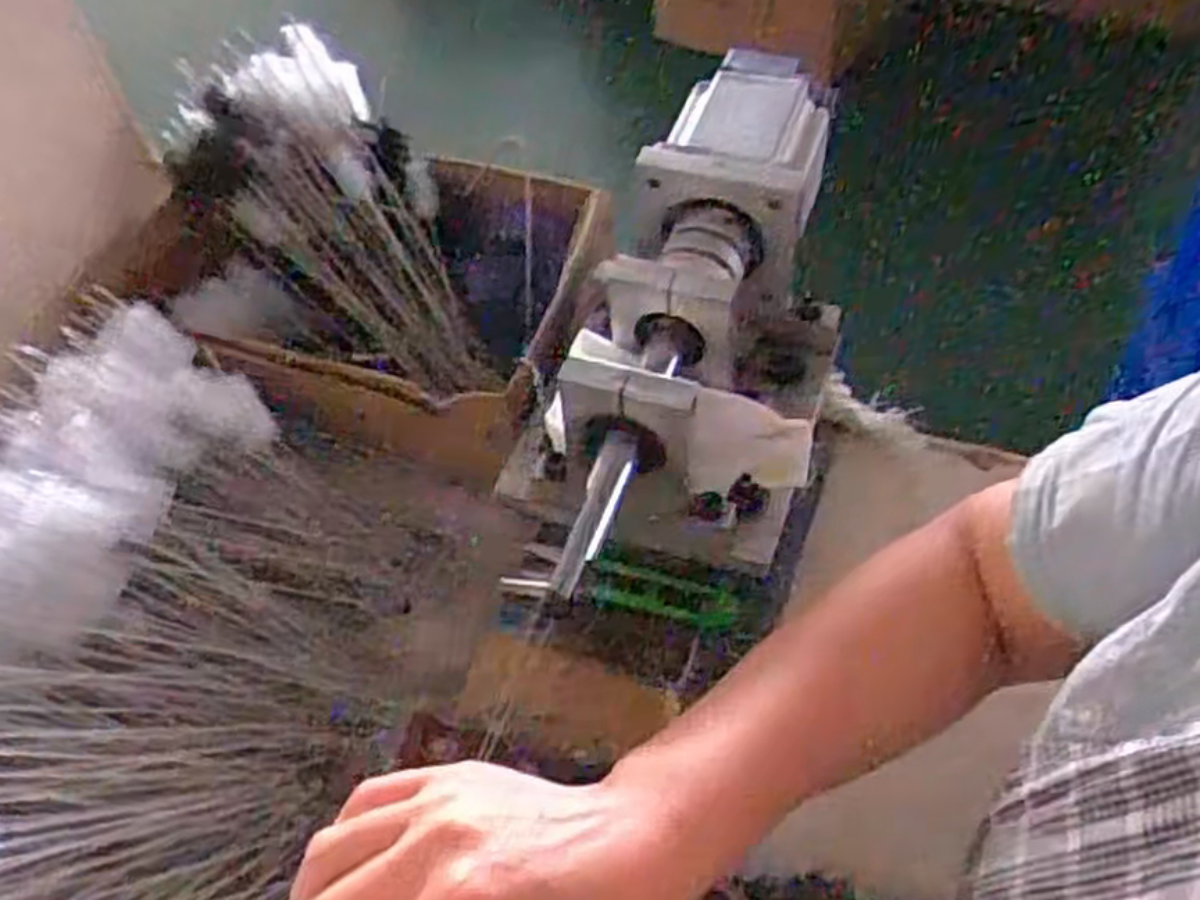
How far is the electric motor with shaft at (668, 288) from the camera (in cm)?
53.5
